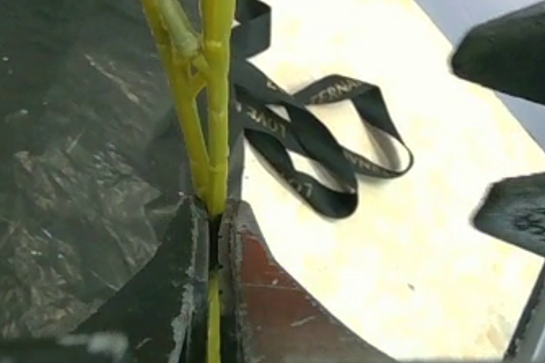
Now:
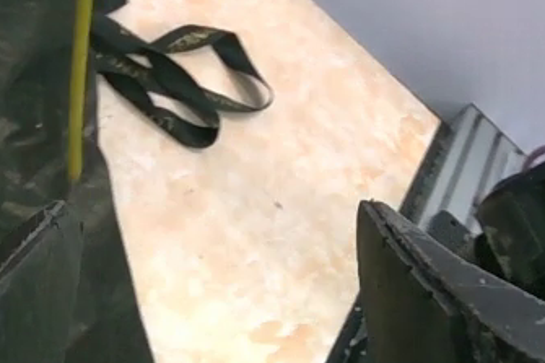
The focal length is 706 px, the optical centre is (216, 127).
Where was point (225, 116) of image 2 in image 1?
[363, 180]
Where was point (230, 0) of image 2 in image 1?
[371, 42]
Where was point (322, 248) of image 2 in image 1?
[454, 339]
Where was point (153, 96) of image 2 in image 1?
[292, 156]
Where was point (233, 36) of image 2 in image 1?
[376, 90]
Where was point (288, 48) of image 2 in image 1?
[427, 99]
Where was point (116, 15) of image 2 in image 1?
[257, 60]
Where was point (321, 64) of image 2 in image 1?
[458, 119]
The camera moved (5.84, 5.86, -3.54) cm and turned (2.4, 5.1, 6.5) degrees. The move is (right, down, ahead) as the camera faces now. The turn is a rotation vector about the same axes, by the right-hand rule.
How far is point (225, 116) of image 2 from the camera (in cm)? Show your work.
Match in image 1: (363, 180)
Lens distortion: small
Corrected for the turn = (363, 180) rotated by (-2.4, -5.1, -6.5) degrees = (306, 196)
Disparity in x = 306 − 225 = 81 px
Pixels from centre = 306 − 216 = 90 px
Depth = (focal length × move right − pixels from centre × move ahead) ÷ disparity = (706 × 5.84 − 90 × (-3.54)) ÷ 81 = (4123.04 − (-318.6)) ÷ 81 = 4441.64 ÷ 81 = 54.8 cm
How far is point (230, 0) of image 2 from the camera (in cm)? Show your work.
Match in image 1: (371, 42)
Lens distortion: small
Corrected for the turn = (371, 42) rotated by (-2.4, -5.1, -6.5) degrees = (297, 60)
Disparity in x = 297 − 230 = 67 px
Pixels from centre = 297 − 216 = 81 px
Depth = (focal length × move right − pixels from centre × move ahead) ÷ disparity = (706 × 5.84 − 81 × (-3.54)) ÷ 67 = (4123.04 − (-286.74)) ÷ 67 = 4409.78 ÷ 67 = 65.8 cm
